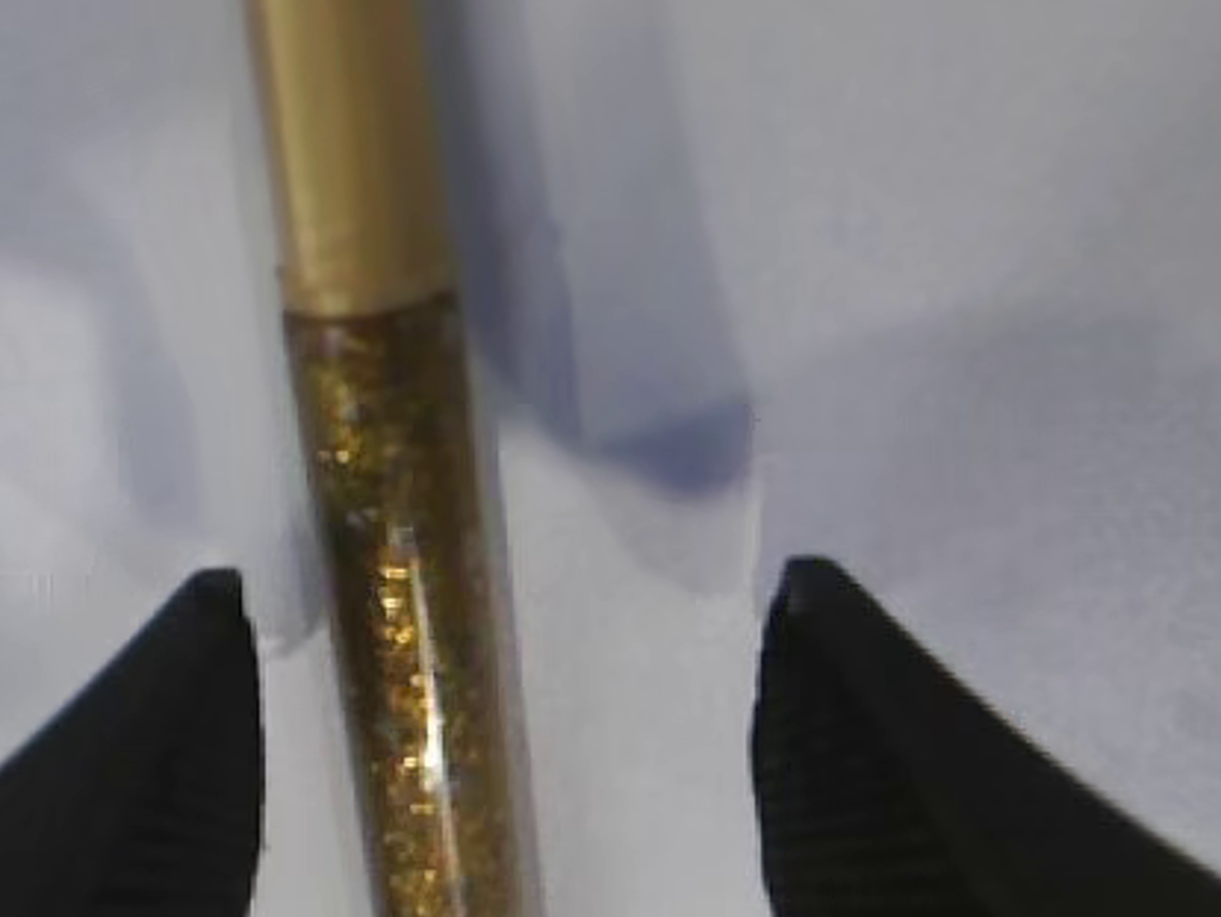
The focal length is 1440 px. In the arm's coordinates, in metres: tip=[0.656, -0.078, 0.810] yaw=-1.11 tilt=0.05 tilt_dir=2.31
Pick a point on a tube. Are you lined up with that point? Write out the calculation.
Tube: pixel (384, 538)
Going straight down, the gripper lands at: (500, 605)
Gap right in the picture ≈ -0.009 m
Gap up in the picture ≈ 0.009 m
Picture right, in the arm's axes = (cos(yaw), sin(yaw)) = (cos(-1.11), sin(-1.11)) = (0.445, -0.896)
Picture up, in the arm's axes = (-sin(yaw), cos(yaw)) = (0.896, 0.445)
Move = gap right × picture right + gap up × picture up = -0.009 × (0.445, -0.896) + 0.009 × (0.896, 0.445) = (0.004, 0.012) m
New position = tip + move = (0.656, -0.078) + (0.004, 0.012) = (0.660, -0.066) m
Length of the move = √(0.004² + 0.012²) = 0.013 m
Lined up (within 0.02 m)? 0.013 < 0.02, so yes
